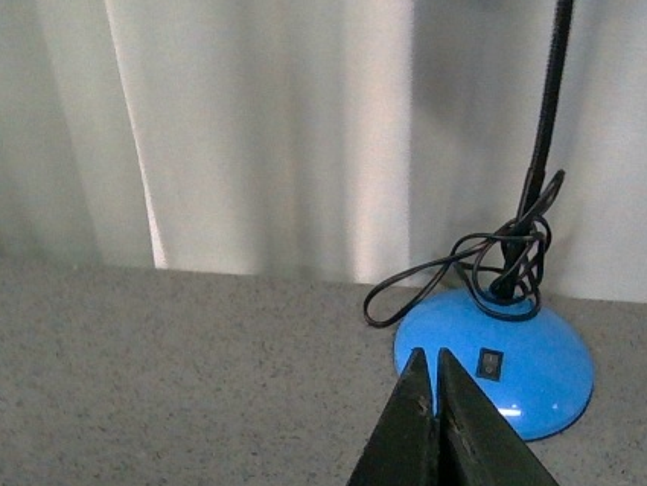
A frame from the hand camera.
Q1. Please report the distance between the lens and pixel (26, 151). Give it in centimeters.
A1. 51.6cm

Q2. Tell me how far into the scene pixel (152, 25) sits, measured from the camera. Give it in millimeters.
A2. 394mm

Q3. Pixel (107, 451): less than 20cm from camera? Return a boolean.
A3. false

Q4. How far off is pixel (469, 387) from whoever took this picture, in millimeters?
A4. 87mm

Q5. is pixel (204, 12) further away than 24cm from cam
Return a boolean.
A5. true

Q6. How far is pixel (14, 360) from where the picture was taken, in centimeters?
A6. 43.6cm

